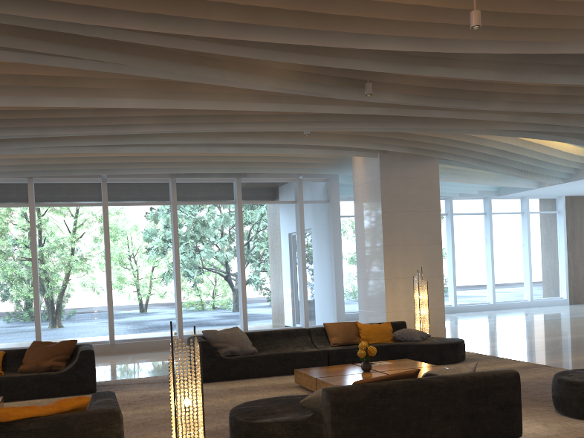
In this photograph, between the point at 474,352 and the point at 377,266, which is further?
the point at 377,266

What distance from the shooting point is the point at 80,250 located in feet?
43.1

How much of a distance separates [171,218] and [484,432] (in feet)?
31.9

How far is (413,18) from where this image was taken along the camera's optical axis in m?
6.14

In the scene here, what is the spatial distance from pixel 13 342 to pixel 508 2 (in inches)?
419

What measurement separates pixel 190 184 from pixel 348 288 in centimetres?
689

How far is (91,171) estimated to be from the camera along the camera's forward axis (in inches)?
502

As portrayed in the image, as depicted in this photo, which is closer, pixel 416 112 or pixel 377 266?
pixel 416 112

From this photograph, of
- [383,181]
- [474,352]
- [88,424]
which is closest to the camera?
[88,424]

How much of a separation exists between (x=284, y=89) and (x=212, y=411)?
3.68m

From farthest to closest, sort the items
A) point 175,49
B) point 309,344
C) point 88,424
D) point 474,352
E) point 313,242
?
point 313,242
point 474,352
point 309,344
point 175,49
point 88,424

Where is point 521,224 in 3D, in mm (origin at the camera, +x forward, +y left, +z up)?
(21091, -7276, -203)

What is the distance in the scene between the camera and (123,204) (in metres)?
13.4

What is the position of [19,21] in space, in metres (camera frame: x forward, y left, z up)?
(5.34, 2.15, 1.54)

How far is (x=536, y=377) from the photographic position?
26.5 feet

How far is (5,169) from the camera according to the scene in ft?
40.5

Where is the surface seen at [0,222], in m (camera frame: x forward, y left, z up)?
(12.72, 5.64, -0.07)

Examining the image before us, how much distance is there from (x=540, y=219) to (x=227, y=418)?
56.7 feet

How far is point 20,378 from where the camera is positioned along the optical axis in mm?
7995

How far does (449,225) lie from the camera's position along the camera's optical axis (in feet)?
66.0

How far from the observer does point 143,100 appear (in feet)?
26.3

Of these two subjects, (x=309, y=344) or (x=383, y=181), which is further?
(x=383, y=181)

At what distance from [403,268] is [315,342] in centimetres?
318
